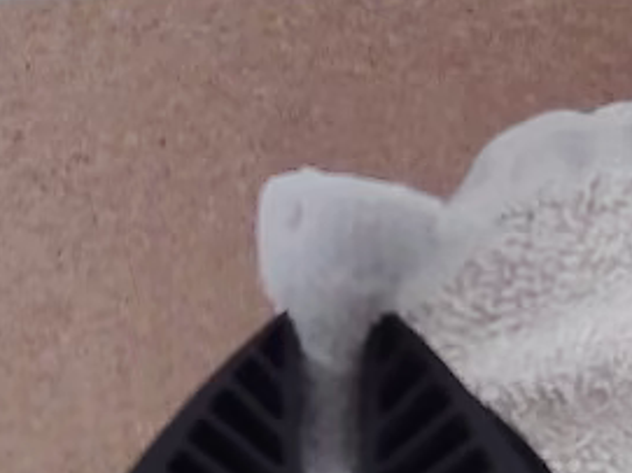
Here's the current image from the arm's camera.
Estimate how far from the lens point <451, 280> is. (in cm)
It's about 14.6 cm away.

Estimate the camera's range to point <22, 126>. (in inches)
Roughly 9.3 in from the viewpoint.

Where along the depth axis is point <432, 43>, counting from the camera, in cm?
Somewhere near 23.9 cm.

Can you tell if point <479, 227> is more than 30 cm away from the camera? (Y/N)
N

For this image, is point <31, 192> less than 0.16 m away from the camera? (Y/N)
N

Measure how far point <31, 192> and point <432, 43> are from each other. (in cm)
Estimated: 8.0 cm.

